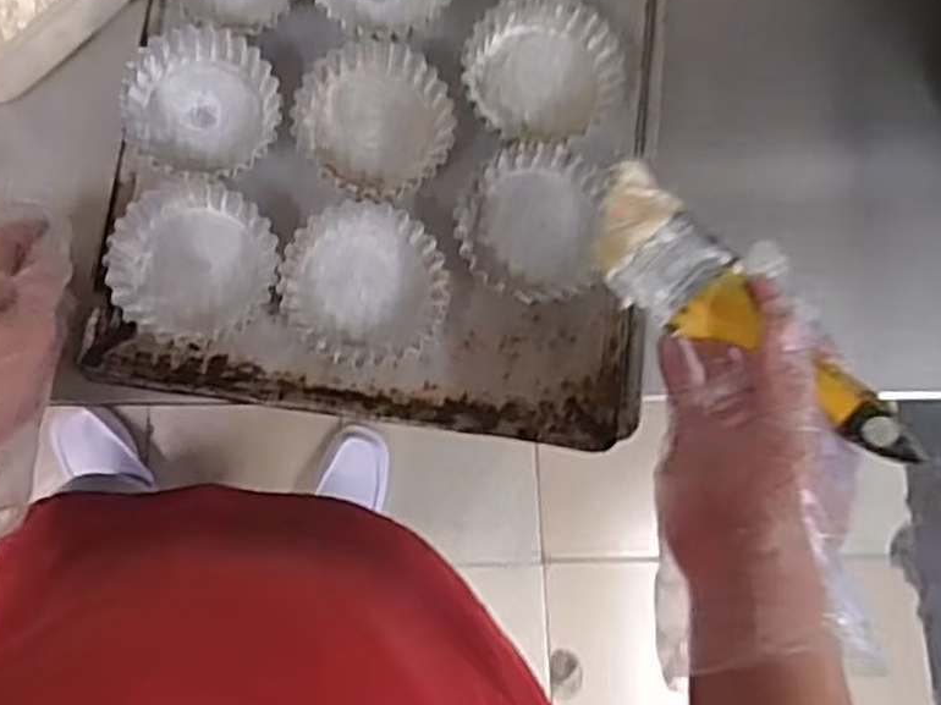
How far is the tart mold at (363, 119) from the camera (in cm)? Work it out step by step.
Opposite edges: (292, 119), (457, 119)
Real size: about 10.5 cm
Size in the image = 457 - 292 = 165 px
Focal length: about 870 px
Depth = focal length * real size / size in the image = 870 * 10.5 / 165 = 55.4 cm
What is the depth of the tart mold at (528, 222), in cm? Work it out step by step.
Opposite edges: (530, 142), (530, 303)
Real size: about 9.9 cm
Size in the image = 303 - 142 = 161 px
Depth = focal length * real size / size in the image = 870 * 9.9 / 161 = 53.5 cm
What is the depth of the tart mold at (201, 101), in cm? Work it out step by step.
Opposite edges: (120, 101), (281, 101)
Real size: about 10.1 cm
Size in the image = 281 - 120 = 161 px
Depth = focal length * real size / size in the image = 870 * 10.1 / 161 = 54.6 cm
